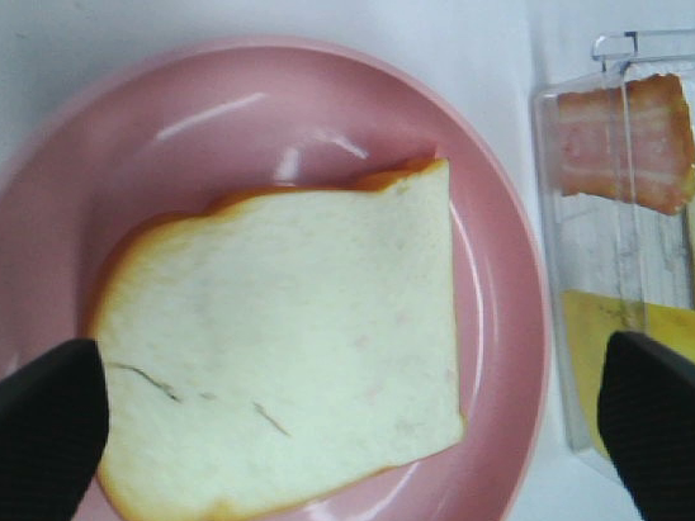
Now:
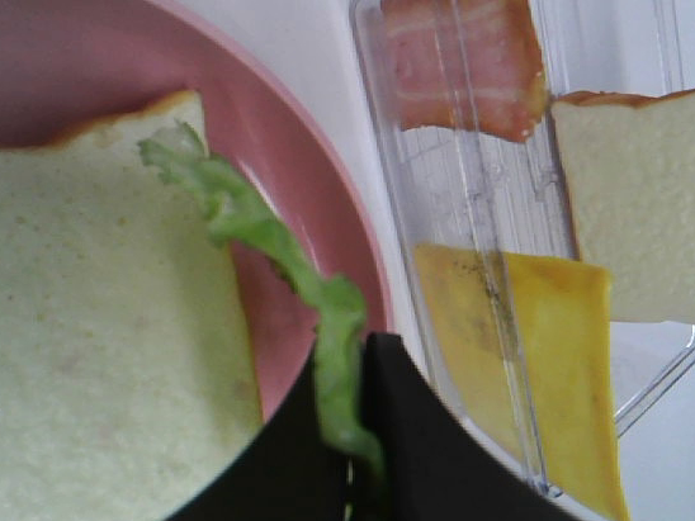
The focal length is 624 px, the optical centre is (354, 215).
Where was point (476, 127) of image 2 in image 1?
[632, 200]
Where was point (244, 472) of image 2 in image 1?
on the gripper
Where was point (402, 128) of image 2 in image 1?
[563, 194]
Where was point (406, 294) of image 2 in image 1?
[548, 330]
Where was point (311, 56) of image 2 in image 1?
[498, 133]
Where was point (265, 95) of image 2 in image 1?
[478, 161]
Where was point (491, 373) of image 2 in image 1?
hidden
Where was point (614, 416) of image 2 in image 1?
out of view
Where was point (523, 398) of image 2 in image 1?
hidden
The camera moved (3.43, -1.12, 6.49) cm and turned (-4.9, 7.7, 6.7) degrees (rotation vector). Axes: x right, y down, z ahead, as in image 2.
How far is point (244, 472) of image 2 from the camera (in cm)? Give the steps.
Same point in image 1: it moves with the camera, so can't triangulate
Depth by eye: about 7.4 cm
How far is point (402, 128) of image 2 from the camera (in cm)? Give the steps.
Same point in image 1: (563, 194)
Lens distortion: small
Without the rotation = (563, 194) rotated by (4.9, -7.7, -6.7) degrees = (468, 123)
Disparity in x = 468 - 402 = 66 px
Pixels from centre = 468 - 354 = 114 px
Depth = (focal length * move right - pixels from centre * move ahead) / disparity = (624 * 3.43 - 114 * 6.49) / 66 = (2140.32 - 739.86) / 66 = 1400.46 / 66 = 21.2 cm
